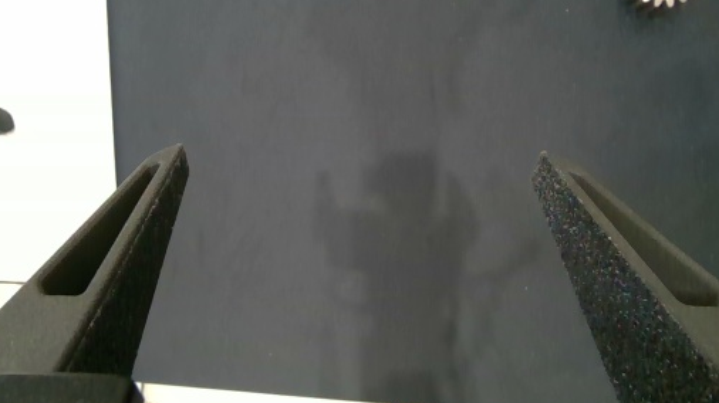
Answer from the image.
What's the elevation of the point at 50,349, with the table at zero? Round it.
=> 32 centimeters
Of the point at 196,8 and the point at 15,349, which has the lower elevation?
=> the point at 196,8
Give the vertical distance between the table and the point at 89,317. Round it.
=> 32 centimeters
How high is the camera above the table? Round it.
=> 38 centimeters
